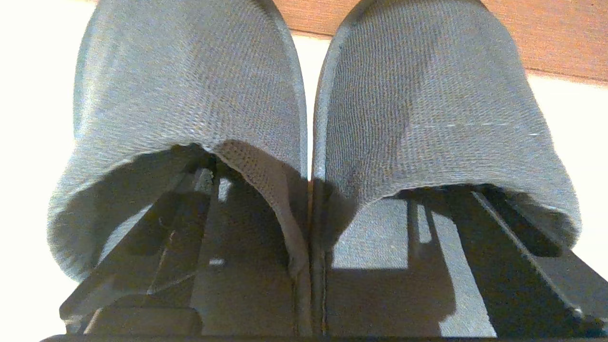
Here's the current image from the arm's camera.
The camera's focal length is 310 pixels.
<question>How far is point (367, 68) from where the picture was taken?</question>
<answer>It's about 10.9 cm away.</answer>
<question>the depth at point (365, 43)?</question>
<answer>It's about 11.6 cm away.</answer>
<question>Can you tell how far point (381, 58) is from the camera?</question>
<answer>Roughly 10.6 cm from the viewpoint.</answer>
